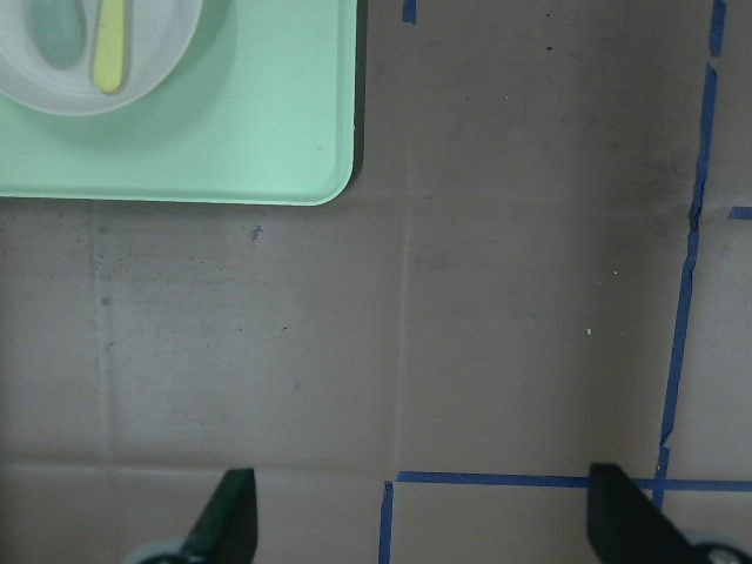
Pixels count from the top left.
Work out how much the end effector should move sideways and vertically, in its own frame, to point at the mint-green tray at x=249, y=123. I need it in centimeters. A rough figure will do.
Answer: Left 11 cm, up 15 cm
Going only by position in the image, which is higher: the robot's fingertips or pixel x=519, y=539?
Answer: The robot's fingertips
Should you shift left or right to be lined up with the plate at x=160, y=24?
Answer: Left
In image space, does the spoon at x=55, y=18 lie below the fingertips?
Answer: No
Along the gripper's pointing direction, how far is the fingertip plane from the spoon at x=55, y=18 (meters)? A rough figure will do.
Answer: 0.27 m
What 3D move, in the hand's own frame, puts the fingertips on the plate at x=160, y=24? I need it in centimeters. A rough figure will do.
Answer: Left 18 cm, up 23 cm, forward 27 cm
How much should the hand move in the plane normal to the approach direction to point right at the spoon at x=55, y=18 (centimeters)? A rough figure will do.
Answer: Left 26 cm, up 23 cm
